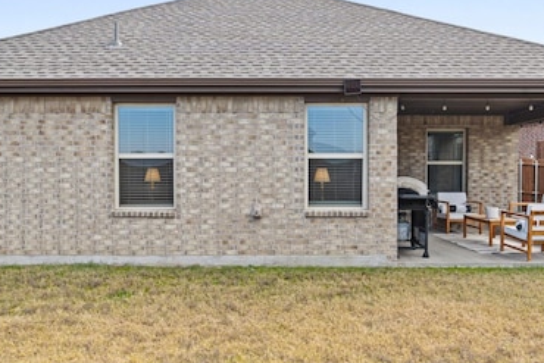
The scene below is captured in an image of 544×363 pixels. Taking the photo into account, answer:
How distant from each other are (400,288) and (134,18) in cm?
796

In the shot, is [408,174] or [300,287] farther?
[408,174]

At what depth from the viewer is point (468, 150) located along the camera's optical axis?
11401 millimetres

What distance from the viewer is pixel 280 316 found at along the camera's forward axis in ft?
15.9

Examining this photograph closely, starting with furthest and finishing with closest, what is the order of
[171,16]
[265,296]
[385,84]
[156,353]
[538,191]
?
[538,191] > [171,16] > [385,84] > [265,296] > [156,353]

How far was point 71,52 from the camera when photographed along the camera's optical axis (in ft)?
25.5

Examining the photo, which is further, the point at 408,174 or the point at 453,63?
the point at 408,174

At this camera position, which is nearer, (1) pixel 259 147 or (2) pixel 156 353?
(2) pixel 156 353

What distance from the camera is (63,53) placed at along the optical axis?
7.69 meters

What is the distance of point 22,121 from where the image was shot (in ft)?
22.9

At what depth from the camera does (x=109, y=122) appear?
280 inches

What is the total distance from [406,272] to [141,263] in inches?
172

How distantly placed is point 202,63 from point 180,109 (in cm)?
93

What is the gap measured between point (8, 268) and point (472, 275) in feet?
24.4

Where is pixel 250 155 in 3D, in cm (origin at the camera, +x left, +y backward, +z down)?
(37, -717, -46)

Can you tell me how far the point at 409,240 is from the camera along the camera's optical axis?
8.52 m

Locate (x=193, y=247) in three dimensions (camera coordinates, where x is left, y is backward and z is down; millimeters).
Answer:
(1344, -7189, 1113)

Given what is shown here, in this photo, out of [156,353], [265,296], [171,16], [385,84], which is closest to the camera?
[156,353]

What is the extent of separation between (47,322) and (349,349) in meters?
3.23

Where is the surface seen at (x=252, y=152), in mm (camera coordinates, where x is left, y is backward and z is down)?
(344, -7162, -506)

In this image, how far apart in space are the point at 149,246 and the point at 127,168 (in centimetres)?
139

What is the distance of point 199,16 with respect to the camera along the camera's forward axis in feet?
31.5

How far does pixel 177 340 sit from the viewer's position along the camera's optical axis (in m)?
4.17
